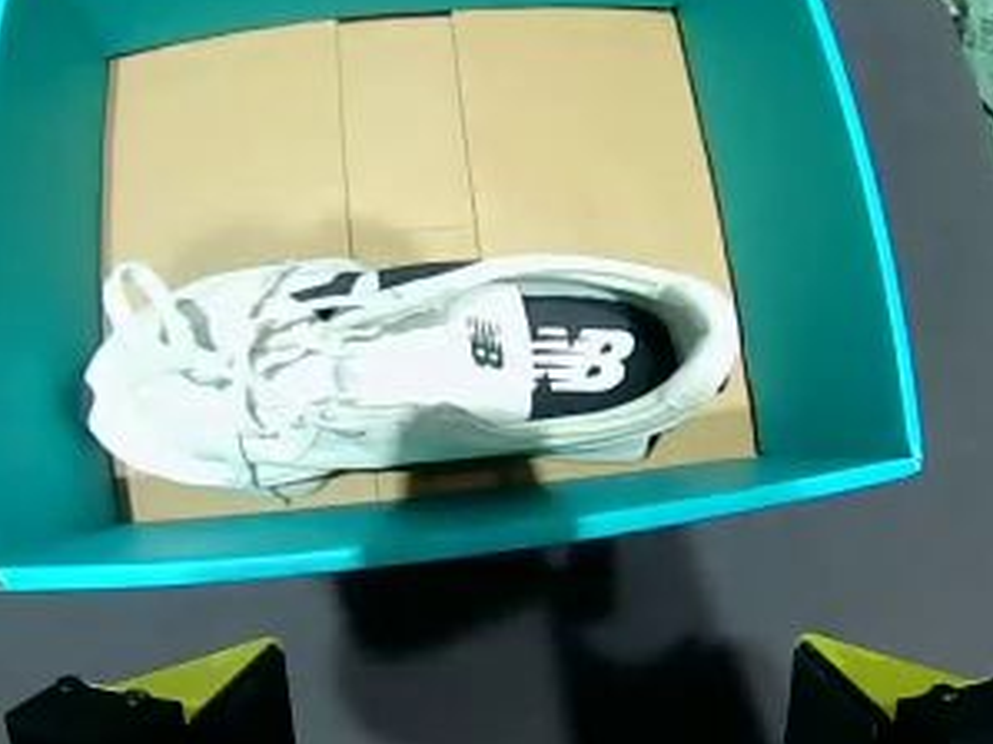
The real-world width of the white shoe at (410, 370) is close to 7.5 cm.
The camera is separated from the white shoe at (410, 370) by 26.2 cm.
